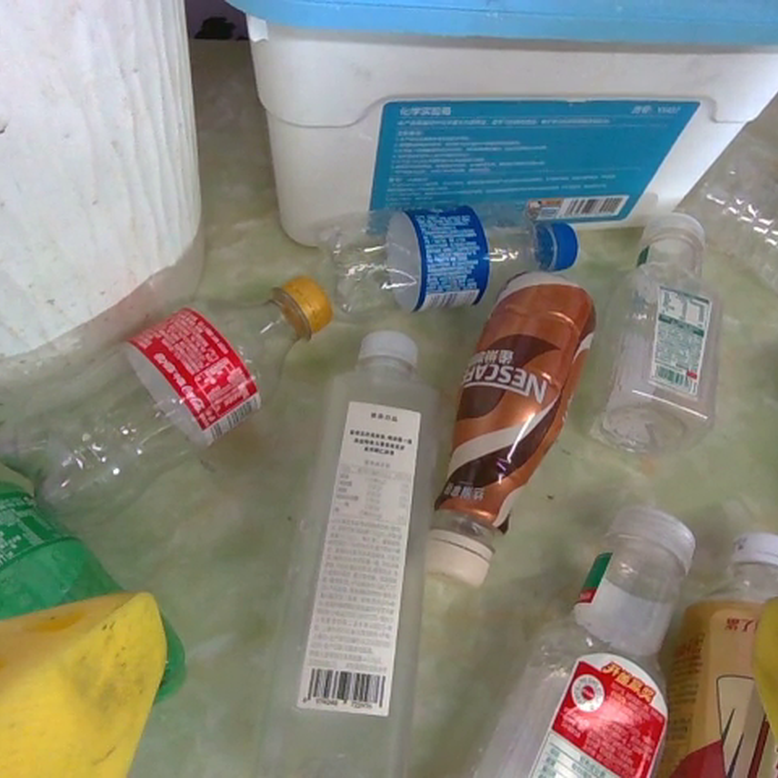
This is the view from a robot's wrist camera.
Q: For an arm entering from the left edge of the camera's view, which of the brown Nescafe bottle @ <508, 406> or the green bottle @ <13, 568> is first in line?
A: the green bottle
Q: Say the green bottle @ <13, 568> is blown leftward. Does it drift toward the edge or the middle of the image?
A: the edge
